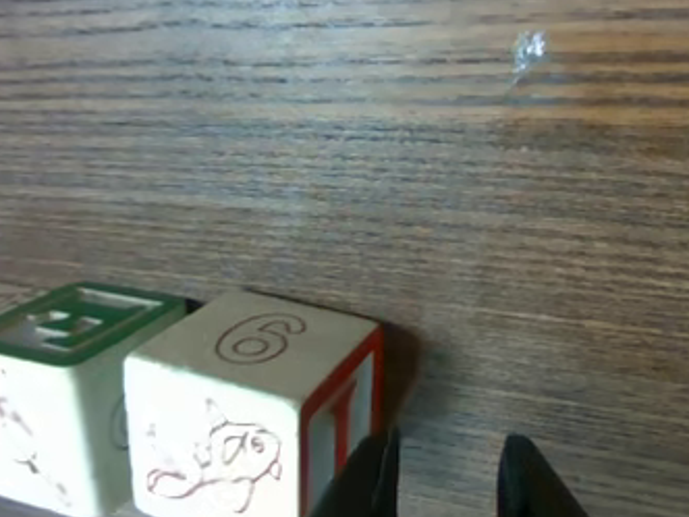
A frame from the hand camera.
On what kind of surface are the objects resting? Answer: A brown surface with wood grain
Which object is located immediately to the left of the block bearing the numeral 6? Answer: A block with a green-bordered top
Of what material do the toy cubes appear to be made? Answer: The cubes appear to be made of painted wood.
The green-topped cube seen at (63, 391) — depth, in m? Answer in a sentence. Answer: The green-topped cube seen at (63, 391) has a depth from the camera of 0.118 metres.
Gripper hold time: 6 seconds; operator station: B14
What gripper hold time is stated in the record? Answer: 6 seconds
